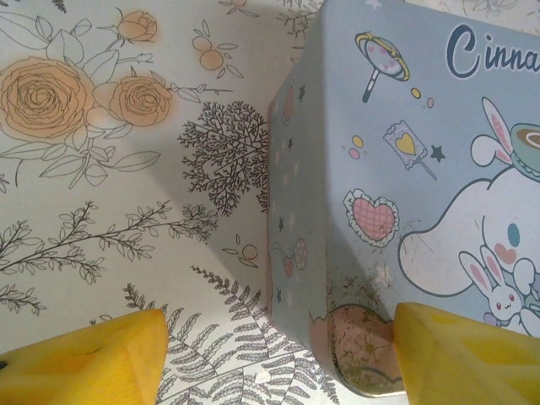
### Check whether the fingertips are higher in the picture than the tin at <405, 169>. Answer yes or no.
No.

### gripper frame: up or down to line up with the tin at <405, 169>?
Up.

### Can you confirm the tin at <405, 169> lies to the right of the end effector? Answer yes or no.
Yes.

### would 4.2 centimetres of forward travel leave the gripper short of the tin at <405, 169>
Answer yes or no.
No.

